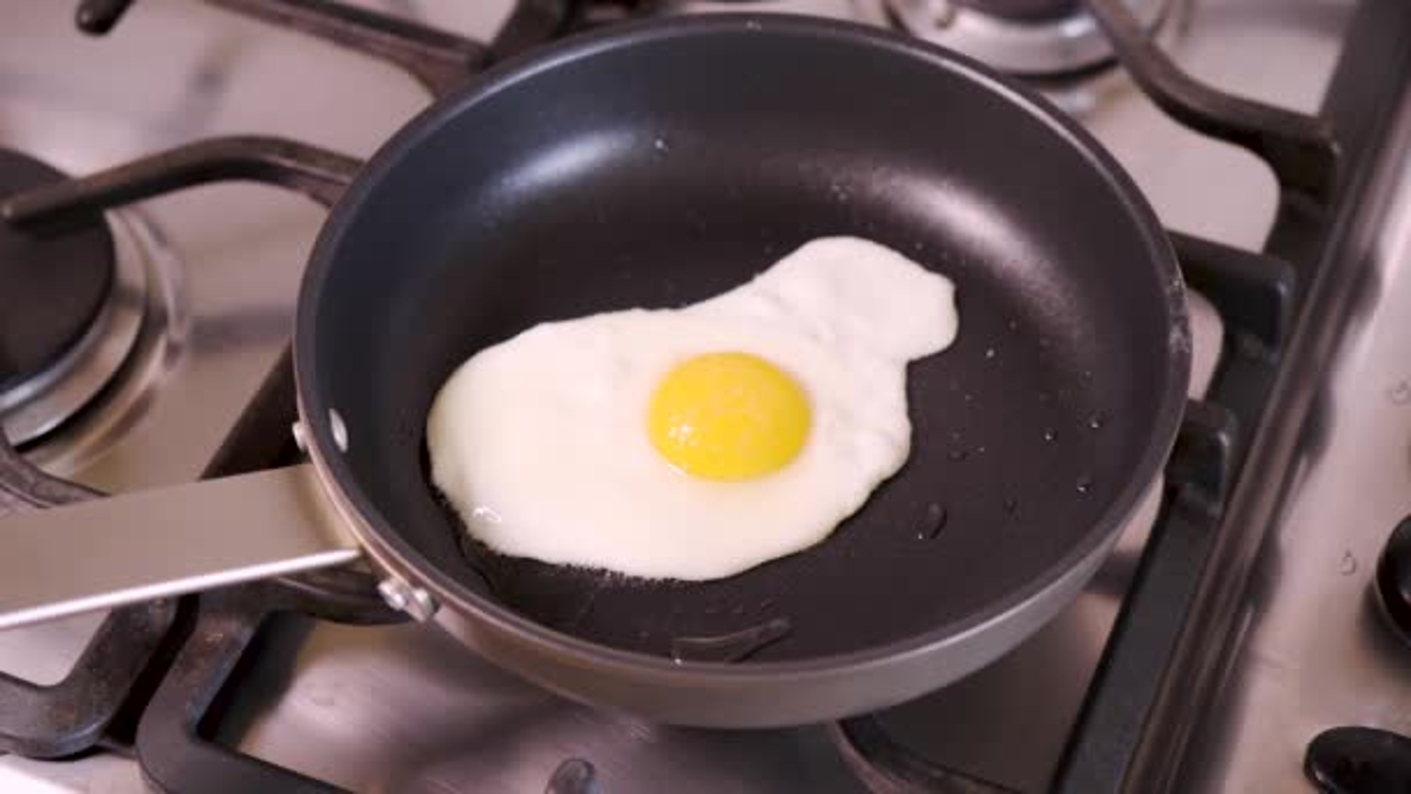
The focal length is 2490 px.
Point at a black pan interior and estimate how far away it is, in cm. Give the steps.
Location: (697, 228)
Edge pixels: (321, 242), (1170, 367)
Size in pixels = √((1170 - 321)² + (367 - 242)²) = 858 px
True size ≈ 21.8 cm
Distance = focal length × true size / size in pixels = 2490 × 21.8 / 858 = 63.3 cm
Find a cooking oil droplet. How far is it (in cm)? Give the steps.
Location: (729, 644)
Edge pixels: (671, 655), (792, 630)
Size in pixels = √((792 - 671)² + (655 - 630)²) = 124 px
True size ≈ 2.8 cm
Distance = focal length × true size / size in pixels = 2490 × 2.8 / 124 = 56.2 cm
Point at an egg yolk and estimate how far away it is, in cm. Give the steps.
Location: (729, 416)
Edge pixels: (648, 416), (811, 419)
Size in pixels = √((811 - 648)² + (419 - 416)²) = 163 px
True size ≈ 3.9 cm
Distance = focal length × true size / size in pixels = 2490 × 3.9 / 163 = 59.6 cm
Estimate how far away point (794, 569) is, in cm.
58.1
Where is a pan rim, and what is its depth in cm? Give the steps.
Location: (790, 669)
Edge pixels: (295, 370), (1187, 342)
Size in pixels = √((1187 - 295)² + (370 - 342)²) = 892 px
True size ≈ 19.2 cm
Distance = focal length × true size / size in pixels = 2490 × 19.2 / 892 = 53.6 cm
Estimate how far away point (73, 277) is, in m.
0.643
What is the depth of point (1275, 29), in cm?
71.5
